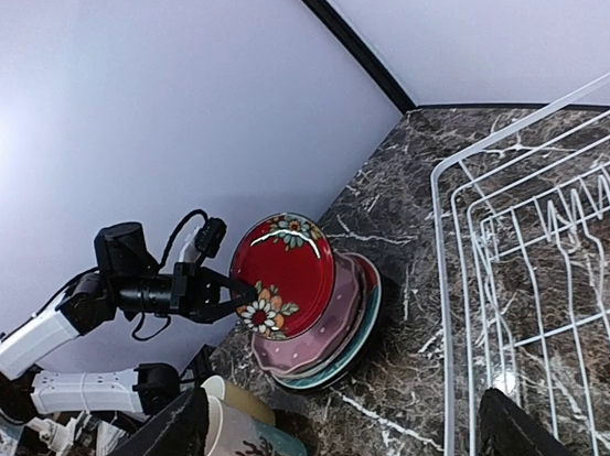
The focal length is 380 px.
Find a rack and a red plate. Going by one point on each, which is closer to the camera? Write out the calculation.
Rack: pixel (569, 214), depth: about 37.1 cm
Red plate: pixel (282, 258), depth: about 47.6 cm
Depths: 37.1 < 47.6
Closer: rack
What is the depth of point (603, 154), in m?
0.384
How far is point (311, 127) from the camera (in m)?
0.783
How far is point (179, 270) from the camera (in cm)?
44.4
